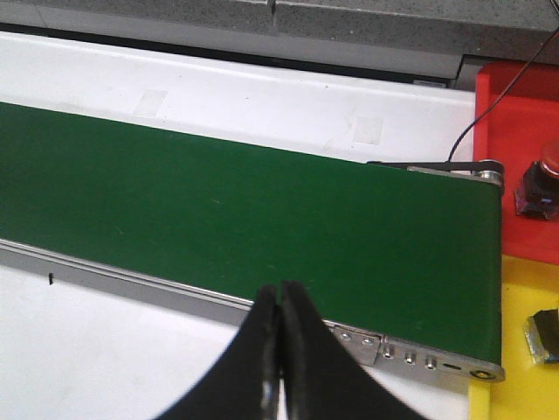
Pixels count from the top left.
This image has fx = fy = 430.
To come at the red button @ (550,150) from its side facing the gripper, should you approach it from its left or right, in the camera's view?
a: right b: left
Answer:
b
To approach the red button @ (550,150) from its side facing toward the gripper, should you come in from the left or right, in the camera's view?
a: right b: left
Answer:
b
If you faced the camera, which of your ears, left or right, would be farther from the red tray @ (511,136)?
a: left b: right
Answer:
b
